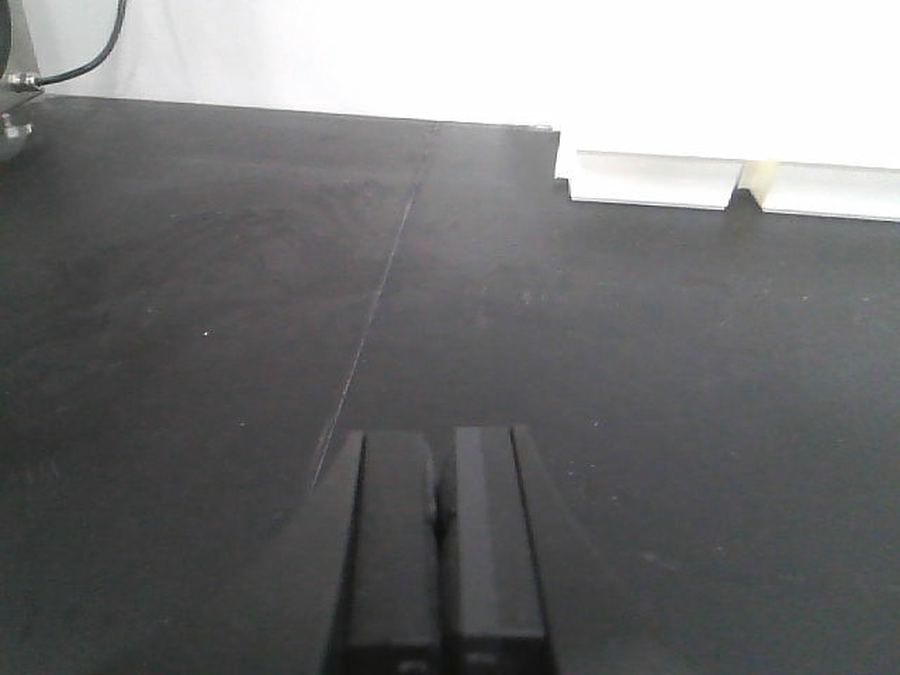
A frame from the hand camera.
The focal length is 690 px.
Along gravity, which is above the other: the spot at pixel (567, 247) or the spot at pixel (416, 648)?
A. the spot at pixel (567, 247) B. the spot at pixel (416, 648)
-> B
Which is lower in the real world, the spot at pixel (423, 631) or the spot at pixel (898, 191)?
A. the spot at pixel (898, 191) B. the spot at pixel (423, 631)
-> A
